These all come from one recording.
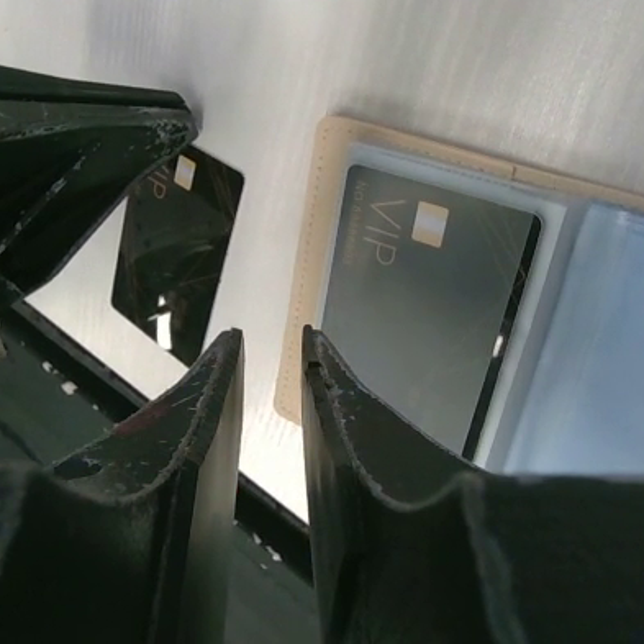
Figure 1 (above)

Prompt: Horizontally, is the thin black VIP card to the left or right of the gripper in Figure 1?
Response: left

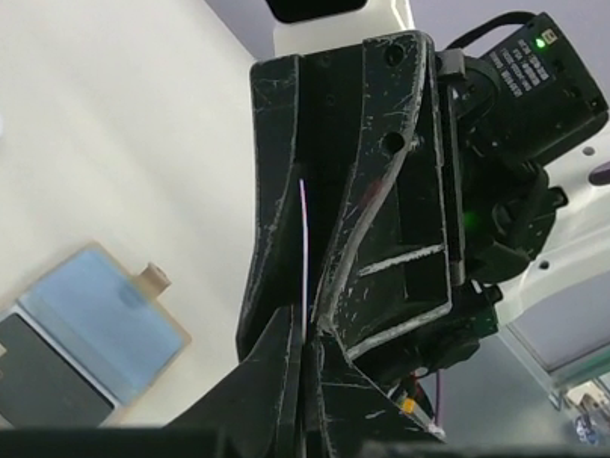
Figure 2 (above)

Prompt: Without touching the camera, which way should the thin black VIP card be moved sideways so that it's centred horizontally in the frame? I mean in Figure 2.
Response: right

